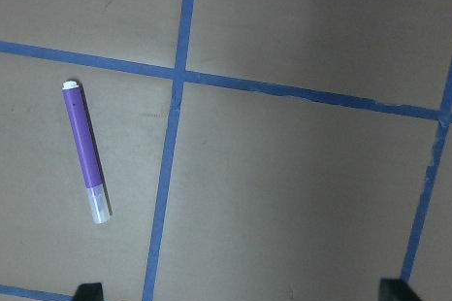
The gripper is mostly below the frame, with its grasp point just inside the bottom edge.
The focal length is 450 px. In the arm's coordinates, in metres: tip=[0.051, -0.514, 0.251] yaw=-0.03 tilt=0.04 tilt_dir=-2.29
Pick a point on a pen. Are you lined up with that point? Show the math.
Pen: pixel (72, 92)
Spot straight below the gripper: (226, 149)
Offset right in the image ≈ -0.136 m
Offset up in the image ≈ 0.056 m
Image right, in the arm's axes = (cos(yaw), sin(yaw)) = (cos(-0.03), sin(-0.03)) = (1.000, -0.030)
Image up, in the arm's axes = (-sin(yaw), cos(yaw)) = (0.030, 1.000)
Move = offset right × image right + offset up × image up = -0.136 × (1.000, -0.030) + 0.056 × (0.030, 1.000) = (-0.134, 0.060) m
Goal = tip + move = (0.051, -0.514) + (-0.134, 0.060) = (-0.083, -0.454) m
Distance to move = √((-0.134)² + 0.060²) = 0.147 m
Lined up (within 0.02 m)? 0.147 ≥ 0.02, so no
